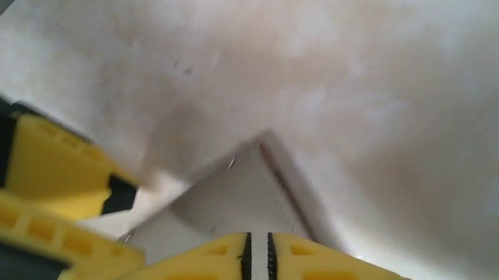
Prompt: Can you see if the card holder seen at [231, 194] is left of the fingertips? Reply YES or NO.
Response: YES

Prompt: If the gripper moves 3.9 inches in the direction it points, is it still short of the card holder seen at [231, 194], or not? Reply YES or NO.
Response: NO

